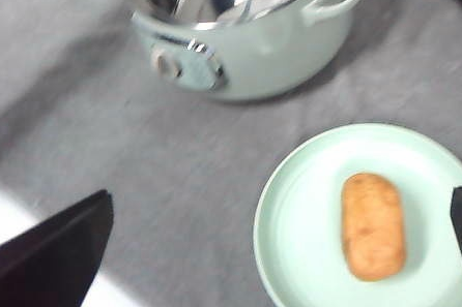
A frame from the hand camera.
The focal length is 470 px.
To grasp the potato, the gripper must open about 5.1 centimetres.
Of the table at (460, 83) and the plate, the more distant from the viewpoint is the table.
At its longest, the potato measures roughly 8.7 centimetres.
